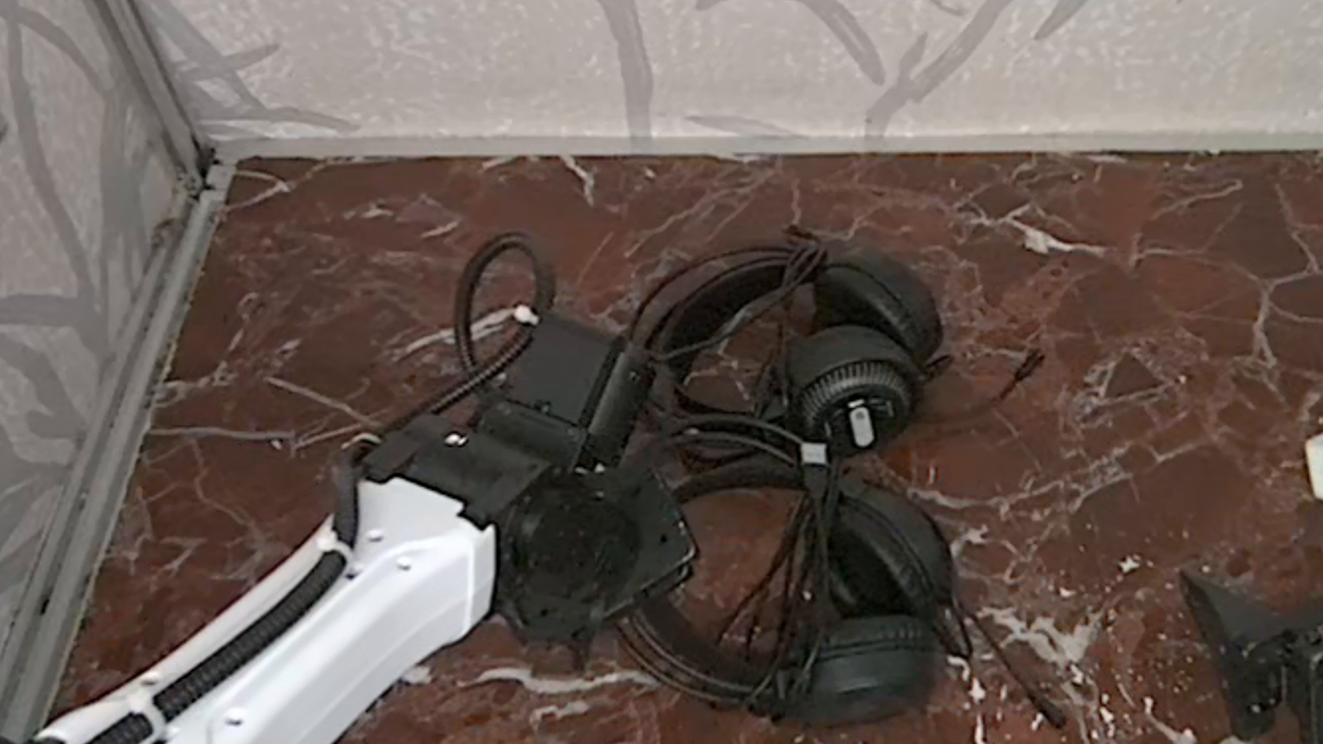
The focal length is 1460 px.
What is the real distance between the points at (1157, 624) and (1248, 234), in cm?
36.8
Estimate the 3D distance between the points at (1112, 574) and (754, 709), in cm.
27.1
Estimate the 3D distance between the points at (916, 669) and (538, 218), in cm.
52.3
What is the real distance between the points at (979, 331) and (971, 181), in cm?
15.6
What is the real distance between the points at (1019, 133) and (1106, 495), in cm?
37.7
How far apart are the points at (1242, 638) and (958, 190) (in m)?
0.643
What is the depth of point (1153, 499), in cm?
103.1
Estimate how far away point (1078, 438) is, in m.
1.055
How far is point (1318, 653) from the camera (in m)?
0.602
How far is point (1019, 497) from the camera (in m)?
1.025
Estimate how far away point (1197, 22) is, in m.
1.191
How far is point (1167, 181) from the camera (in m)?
1.225
